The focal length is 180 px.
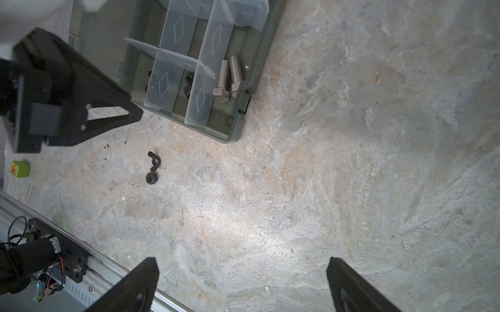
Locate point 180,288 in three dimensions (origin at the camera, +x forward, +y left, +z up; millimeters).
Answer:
(317, 110, -206)

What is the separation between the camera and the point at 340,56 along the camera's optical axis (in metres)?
0.218

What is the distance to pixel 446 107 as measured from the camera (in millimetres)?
191

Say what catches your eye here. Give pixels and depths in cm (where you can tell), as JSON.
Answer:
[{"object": "hex nut", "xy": [151, 178], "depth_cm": 31.6}, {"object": "green cube", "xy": [20, 169]}, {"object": "smoky grey organizer box", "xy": [233, 135], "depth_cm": 22.4}, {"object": "wing nut", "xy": [154, 161], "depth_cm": 31.5}]

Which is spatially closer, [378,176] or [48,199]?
[378,176]

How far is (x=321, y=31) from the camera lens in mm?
223

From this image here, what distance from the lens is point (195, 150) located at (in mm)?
290

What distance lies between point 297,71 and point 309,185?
0.479 ft

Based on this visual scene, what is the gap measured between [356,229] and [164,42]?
0.342 meters

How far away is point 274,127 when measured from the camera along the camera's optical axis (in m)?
0.248

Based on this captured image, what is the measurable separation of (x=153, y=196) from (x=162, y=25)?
274mm

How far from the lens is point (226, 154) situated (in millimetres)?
274

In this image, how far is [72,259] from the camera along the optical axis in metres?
0.387

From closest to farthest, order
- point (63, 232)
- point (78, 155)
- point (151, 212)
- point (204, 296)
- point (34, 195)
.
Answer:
1. point (204, 296)
2. point (151, 212)
3. point (78, 155)
4. point (63, 232)
5. point (34, 195)

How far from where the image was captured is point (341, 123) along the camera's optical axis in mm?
223

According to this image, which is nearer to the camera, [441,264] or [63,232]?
[441,264]

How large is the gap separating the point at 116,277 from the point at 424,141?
55.4 cm

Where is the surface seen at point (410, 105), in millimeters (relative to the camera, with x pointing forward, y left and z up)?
(201, -194, 67)
